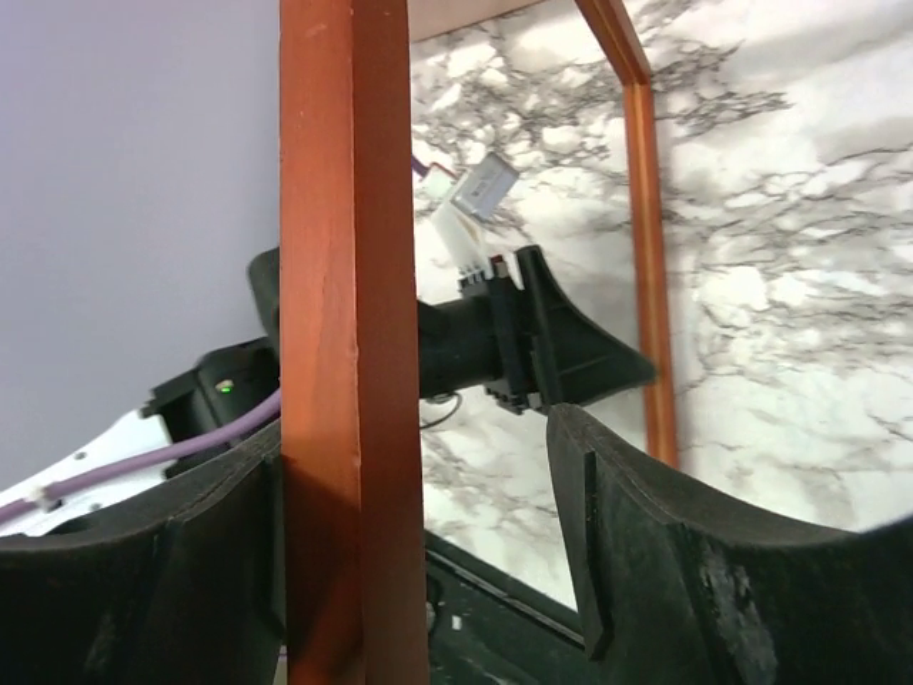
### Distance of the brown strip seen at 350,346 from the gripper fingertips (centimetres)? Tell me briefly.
Right now, the brown strip seen at 350,346 is 4.9 centimetres from the gripper tips.

